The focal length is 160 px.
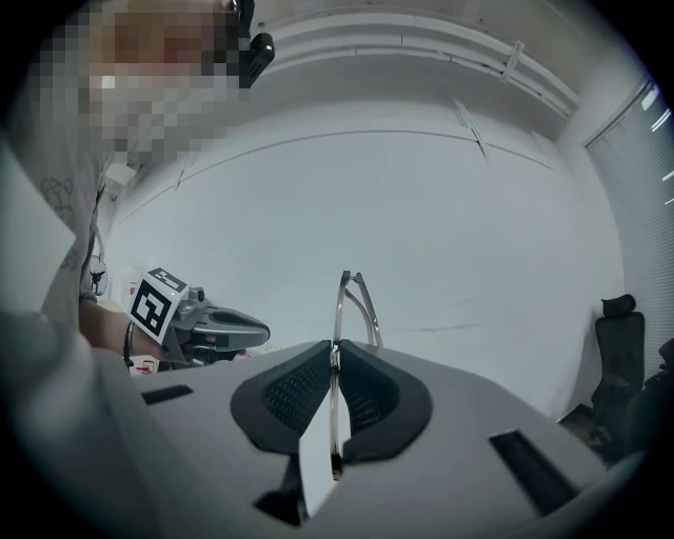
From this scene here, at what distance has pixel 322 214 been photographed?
2.327 ft

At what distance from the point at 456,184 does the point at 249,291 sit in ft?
3.786

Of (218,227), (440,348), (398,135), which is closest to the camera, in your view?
(440,348)

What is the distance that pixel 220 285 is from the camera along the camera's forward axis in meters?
0.753

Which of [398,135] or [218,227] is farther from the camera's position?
[218,227]

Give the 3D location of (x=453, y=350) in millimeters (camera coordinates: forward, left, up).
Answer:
(541, -487, -358)

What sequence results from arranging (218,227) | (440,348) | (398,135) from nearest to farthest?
(440,348)
(398,135)
(218,227)

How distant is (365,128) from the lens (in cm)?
74.5

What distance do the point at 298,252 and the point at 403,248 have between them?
458mm

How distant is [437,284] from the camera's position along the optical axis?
23.28 inches

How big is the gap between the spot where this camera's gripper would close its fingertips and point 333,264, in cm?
56.7

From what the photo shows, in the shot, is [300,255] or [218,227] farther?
[218,227]

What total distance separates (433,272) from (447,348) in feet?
1.097

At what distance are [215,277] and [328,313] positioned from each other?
0.674m

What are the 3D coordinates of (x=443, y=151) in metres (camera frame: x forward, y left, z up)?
(0.661, -0.576, 0.627)

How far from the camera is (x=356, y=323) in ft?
2.045

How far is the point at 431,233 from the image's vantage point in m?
0.623

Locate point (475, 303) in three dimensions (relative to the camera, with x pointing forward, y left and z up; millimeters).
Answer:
(551, -591, -164)

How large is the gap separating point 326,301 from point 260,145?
1077mm

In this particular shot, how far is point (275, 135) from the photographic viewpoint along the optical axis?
2.763 feet

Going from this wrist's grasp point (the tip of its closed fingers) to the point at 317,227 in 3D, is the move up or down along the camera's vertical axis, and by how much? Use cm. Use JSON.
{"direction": "up", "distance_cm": 22.5}

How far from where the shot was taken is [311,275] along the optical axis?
679 mm

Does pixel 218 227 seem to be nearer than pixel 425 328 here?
No

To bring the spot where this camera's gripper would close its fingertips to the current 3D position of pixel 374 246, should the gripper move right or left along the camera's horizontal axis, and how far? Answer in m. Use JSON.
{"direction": "right", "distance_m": 0.158}

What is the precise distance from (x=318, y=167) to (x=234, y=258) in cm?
65.3

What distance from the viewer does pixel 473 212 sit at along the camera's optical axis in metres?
0.600

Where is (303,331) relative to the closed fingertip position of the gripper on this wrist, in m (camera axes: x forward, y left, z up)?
(0.547, 0.143, -0.231)
